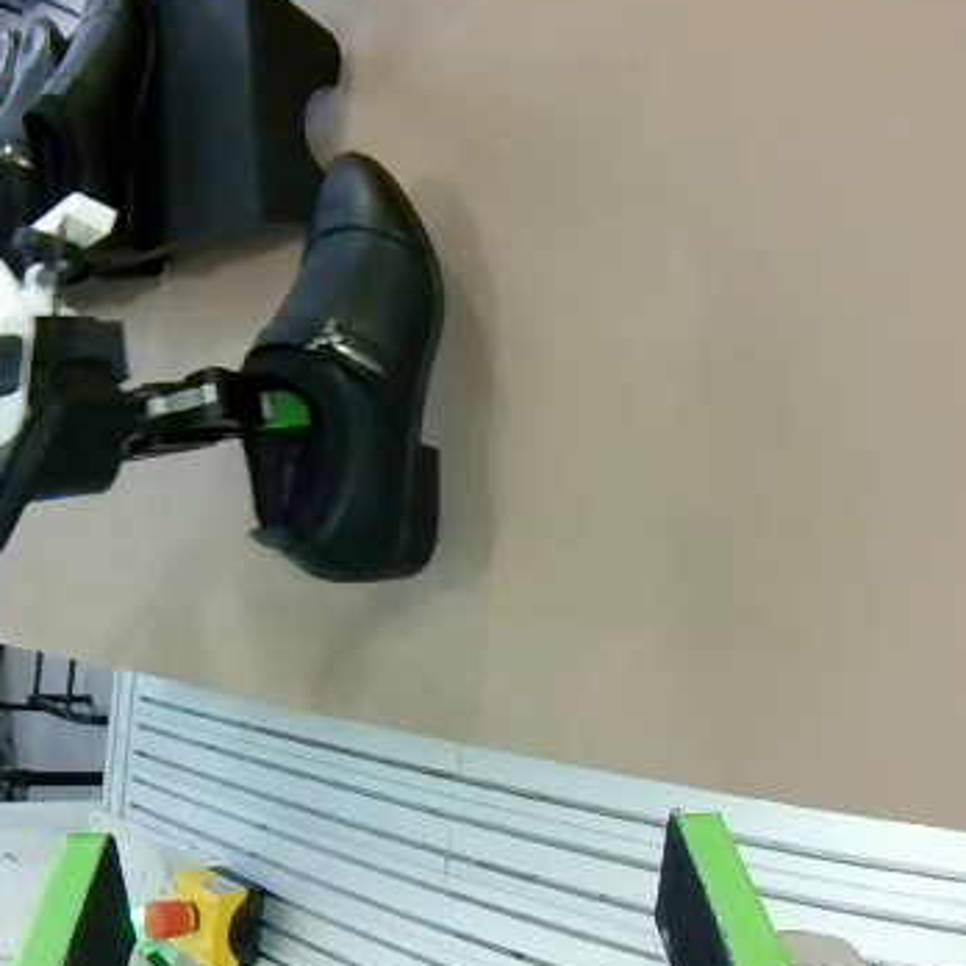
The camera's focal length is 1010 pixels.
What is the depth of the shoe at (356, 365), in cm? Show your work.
Physical span ≈ 10.6 cm
Endpoints: (245, 363), (431, 368)
Apparent span = √((431 − 245)² + (368 − 363)²) = 186 px
Depth = focal length × physical span / apparent span = 1010 × 10.6 / 186 = 57.6 cm
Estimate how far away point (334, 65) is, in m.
0.735
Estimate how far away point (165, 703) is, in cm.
105.3
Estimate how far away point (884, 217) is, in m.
0.434
